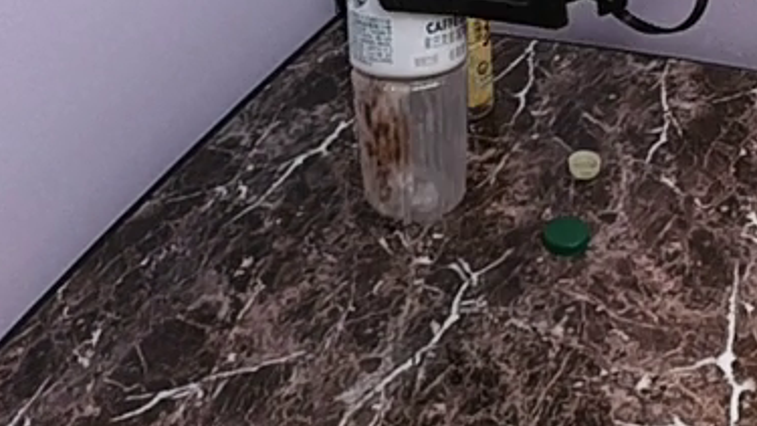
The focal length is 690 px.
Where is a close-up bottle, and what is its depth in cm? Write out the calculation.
Location: (406, 57)
Endpoints: (349, 47), (466, 38)
Span in pixels = sqrt((466 - 349)^2 + (47 - 38)^2) = 117 px
Physical span: about 5.4 cm
Depth = focal length * physical span / span in pixels = 690 * 5.4 / 117 = 31.8 cm
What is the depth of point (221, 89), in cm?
84.8
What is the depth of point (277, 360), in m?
0.528
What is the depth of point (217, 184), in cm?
72.4
